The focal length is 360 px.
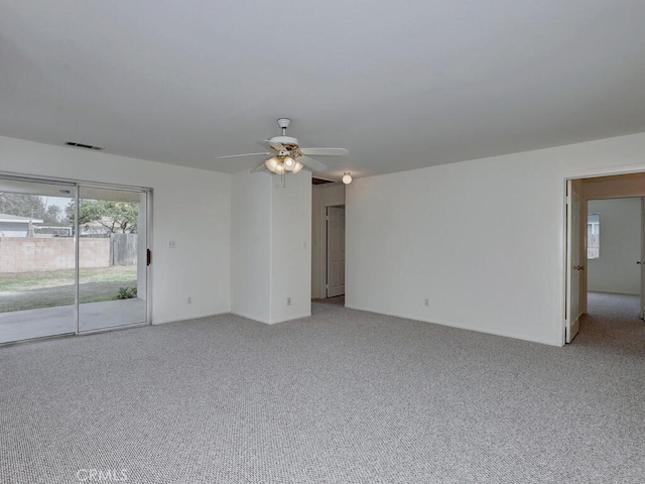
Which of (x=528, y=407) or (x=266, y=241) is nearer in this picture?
(x=528, y=407)

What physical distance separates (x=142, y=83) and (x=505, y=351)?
4393 mm

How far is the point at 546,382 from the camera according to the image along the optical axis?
3.18 meters

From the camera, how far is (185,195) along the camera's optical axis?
220 inches

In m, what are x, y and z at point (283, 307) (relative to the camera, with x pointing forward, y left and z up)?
(5.56, 0.60, -1.01)

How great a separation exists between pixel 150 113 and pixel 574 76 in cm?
336

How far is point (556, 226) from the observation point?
434 centimetres

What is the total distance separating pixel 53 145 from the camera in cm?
438

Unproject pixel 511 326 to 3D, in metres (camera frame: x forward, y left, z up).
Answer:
(4.70, -2.48, -1.10)

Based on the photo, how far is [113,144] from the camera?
430 cm

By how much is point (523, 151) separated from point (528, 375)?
108 inches

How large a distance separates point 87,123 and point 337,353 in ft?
11.4

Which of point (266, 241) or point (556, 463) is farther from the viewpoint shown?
point (266, 241)

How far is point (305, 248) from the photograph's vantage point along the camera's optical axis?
5.91m

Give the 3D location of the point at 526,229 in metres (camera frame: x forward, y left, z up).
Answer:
(4.57, -2.60, 0.16)

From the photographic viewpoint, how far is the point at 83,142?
4.23 m

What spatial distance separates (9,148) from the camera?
409cm

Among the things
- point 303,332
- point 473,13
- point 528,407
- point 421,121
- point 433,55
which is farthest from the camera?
point 303,332

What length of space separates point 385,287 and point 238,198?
289 centimetres

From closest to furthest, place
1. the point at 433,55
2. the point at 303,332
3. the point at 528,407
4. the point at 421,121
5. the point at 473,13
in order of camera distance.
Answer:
the point at 473,13 < the point at 433,55 < the point at 528,407 < the point at 421,121 < the point at 303,332

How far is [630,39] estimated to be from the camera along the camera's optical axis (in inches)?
79.7

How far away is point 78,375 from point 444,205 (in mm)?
4879

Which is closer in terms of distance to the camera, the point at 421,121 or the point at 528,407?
the point at 528,407
